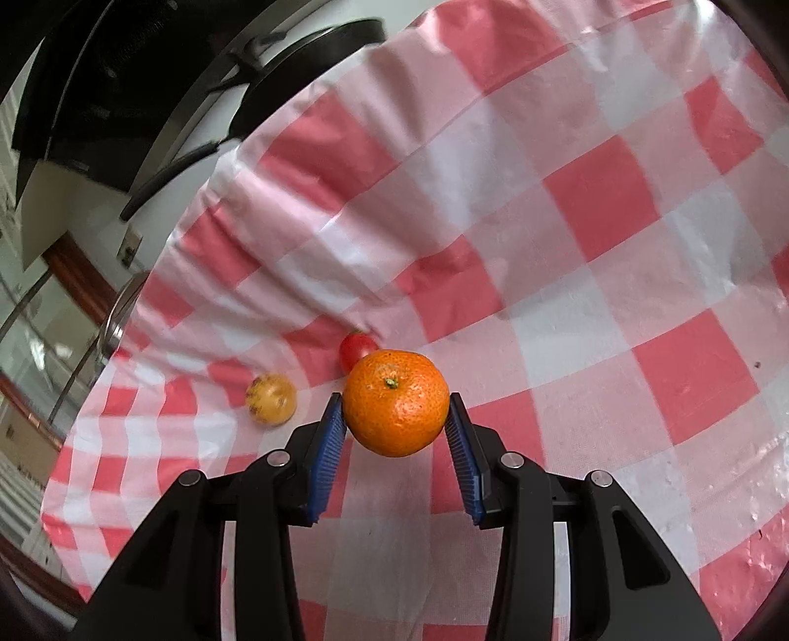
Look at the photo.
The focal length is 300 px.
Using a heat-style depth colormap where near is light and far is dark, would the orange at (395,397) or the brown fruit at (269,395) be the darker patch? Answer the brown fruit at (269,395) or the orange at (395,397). the brown fruit
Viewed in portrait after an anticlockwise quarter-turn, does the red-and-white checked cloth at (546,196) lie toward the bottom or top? top
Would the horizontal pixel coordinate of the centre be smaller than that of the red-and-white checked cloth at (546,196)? yes
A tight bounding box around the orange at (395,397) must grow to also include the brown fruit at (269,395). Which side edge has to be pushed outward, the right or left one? left
